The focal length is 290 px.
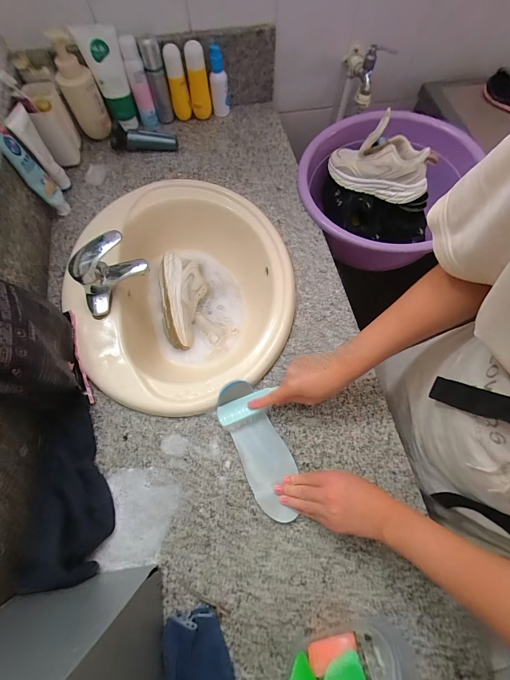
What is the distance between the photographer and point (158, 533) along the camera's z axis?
445 millimetres

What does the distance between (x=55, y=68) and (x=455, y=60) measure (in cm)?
119.2

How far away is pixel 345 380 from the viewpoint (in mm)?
438

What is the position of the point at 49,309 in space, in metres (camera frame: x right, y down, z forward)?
(-0.348, -0.051, 0.499)

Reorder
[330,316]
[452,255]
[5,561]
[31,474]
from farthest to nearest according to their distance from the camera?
[330,316] > [31,474] > [5,561] > [452,255]

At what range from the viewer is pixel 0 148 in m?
0.53

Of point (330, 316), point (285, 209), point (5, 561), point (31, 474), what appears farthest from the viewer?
point (285, 209)

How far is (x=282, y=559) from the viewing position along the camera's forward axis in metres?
0.43

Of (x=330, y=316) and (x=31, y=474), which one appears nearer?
(x=31, y=474)

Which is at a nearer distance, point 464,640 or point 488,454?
point 488,454

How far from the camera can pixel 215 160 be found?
0.74 meters

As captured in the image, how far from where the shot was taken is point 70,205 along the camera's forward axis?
69.2 cm

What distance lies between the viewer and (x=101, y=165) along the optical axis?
72.9 centimetres

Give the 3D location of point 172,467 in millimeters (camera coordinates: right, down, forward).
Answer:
(-134, 206, 479)

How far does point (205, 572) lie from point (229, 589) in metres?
0.04

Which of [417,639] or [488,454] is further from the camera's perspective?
[417,639]

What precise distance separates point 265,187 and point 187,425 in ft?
1.87

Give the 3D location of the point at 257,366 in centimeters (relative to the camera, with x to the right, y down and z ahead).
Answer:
(0.4, 4.8, 53.8)

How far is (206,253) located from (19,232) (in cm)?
37.5

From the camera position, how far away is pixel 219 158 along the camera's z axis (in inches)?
29.27

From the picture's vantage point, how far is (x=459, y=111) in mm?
853

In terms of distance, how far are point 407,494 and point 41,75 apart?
1.09 m

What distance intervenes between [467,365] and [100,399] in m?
0.57
